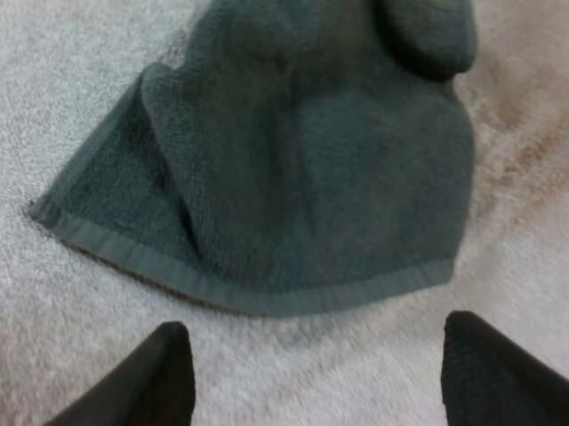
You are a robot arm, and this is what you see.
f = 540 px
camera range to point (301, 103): 31.4 cm
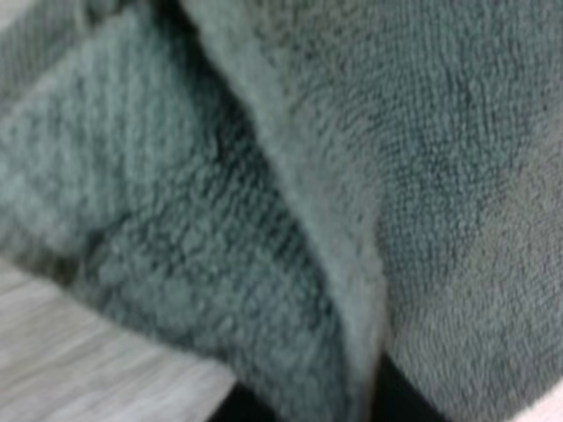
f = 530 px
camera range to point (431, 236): 13.0 cm
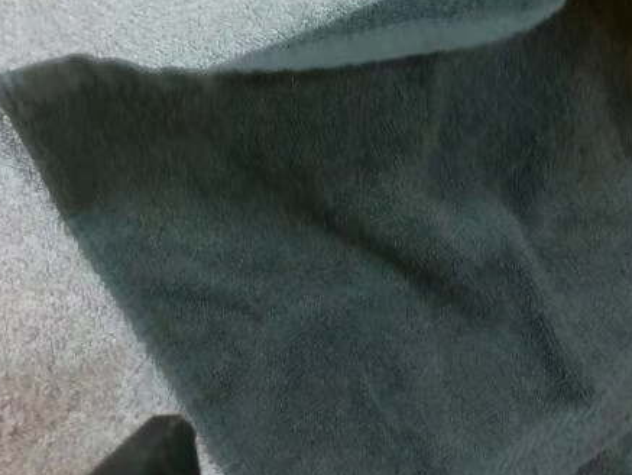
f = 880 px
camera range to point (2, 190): 31.0 cm
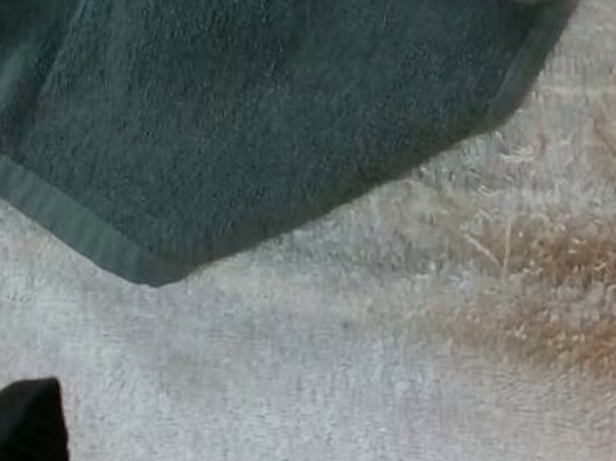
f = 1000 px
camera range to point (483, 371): 31.8 cm
